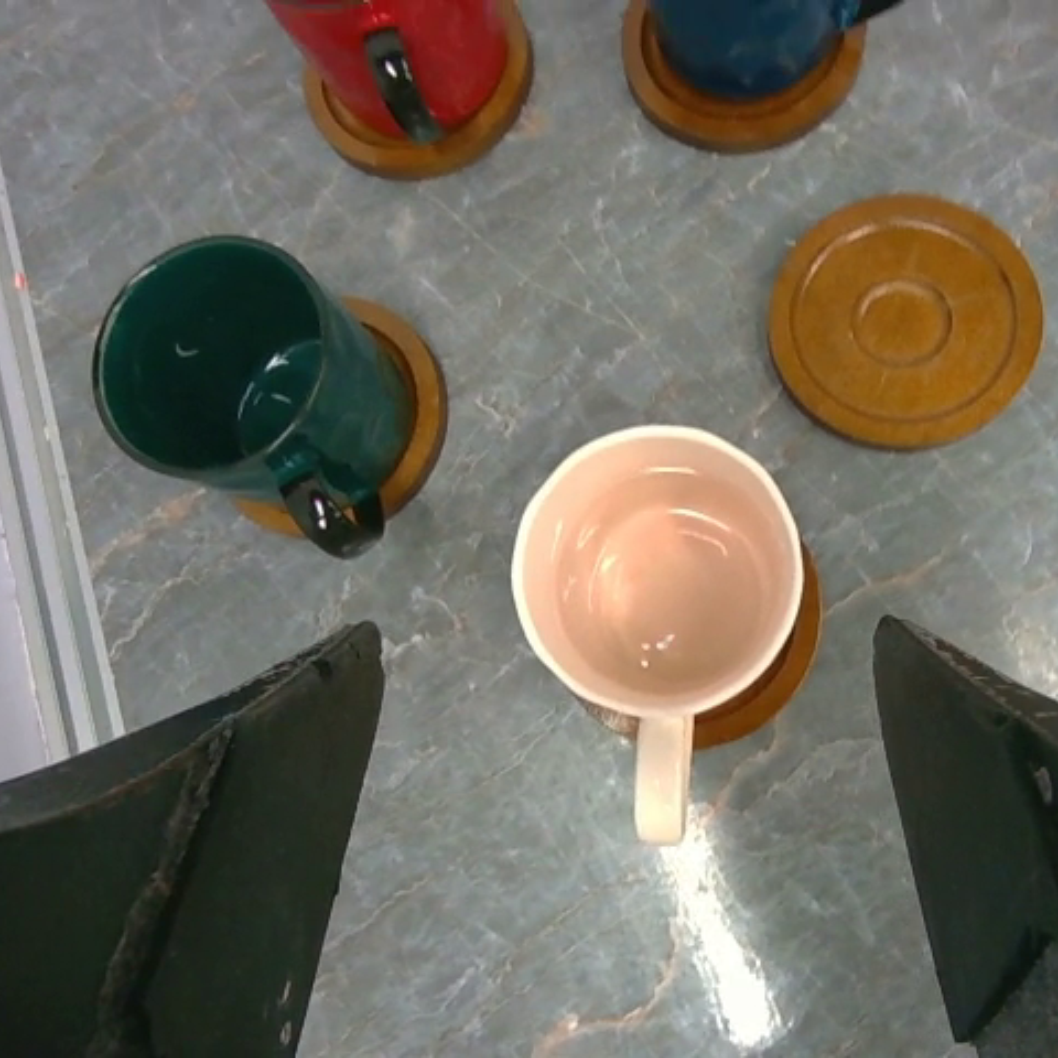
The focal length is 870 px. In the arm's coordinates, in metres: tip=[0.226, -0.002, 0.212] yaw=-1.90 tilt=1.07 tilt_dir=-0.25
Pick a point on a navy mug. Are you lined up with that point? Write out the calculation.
Navy mug: at (739, 49)
Where the gripper would land if it went straight down: (704, 677)
Offset right in the image ≈ 0.022 m
Offset up in the image ≈ 0.248 m
Image right, in the arm's axes = (cos(yaw), sin(yaw)) = (cos(-1.90), sin(-1.90)) = (-0.323, -0.946)
Image up, in the arm's axes = (-sin(yaw), cos(yaw)) = (0.946, -0.323)
Move = offset right * image right + offset up * image up = 0.022 * (-0.323, -0.946) + 0.248 * (0.946, -0.323) = (0.228, -0.101) m
New position = tip + move = (0.226, -0.002) + (0.228, -0.101) = (0.454, -0.103) m
Length of the move = sqrt(0.228^2 + (-0.101)^2) = 0.249 m
Lined up (within 0.02 m)? 0.249 >= 0.02, so no
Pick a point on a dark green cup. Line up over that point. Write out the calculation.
Dark green cup: at (243, 384)
Where the gripper would land if it went straight down: (704, 677)
Offset right in the image ≈ -0.194 m
Offset up in the image ≈ 0.125 m
Image right, in the arm's axes = (cos(yaw), sin(yaw)) = (cos(-1.90), sin(-1.90)) = (-0.323, -0.946)
Image up, in the arm's axes = (-sin(yaw), cos(yaw)) = (0.946, -0.323)
Move = offset right * image right + offset up * image up = -0.194 * (-0.323, -0.946) + 0.125 * (0.946, -0.323) = (0.181, 0.143) m
New position = tip + move = (0.226, -0.002) + (0.181, 0.143) = (0.407, 0.141) m
Length of the move = sqrt(0.181^2 + 0.143^2) = 0.231 m
Lined up already (within 0.02 m)? 0.231 >= 0.02, so no
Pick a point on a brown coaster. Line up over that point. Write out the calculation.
Brown coaster: at (904, 303)
Where the gripper would land if it went straight down: (704, 677)
Offset right in the image ≈ 0.086 m
Offset up in the image ≈ 0.152 m
Image right, in the arm's axes = (cos(yaw), sin(yaw)) = (cos(-1.90), sin(-1.90)) = (-0.323, -0.946)
Image up, in the arm's axes = (-sin(yaw), cos(yaw)) = (0.946, -0.323)
Move = offset right * image right + offset up * image up = 0.086 * (-0.323, -0.946) + 0.152 * (0.946, -0.323) = (0.116, -0.130) m
New position = tip + move = (0.226, -0.002) + (0.116, -0.130) = (0.342, -0.132) m
Length of the move = sqrt(0.116^2 + (-0.130)^2) = 0.174 m
Lined up already (within 0.02 m)? 0.174 >= 0.02, so no
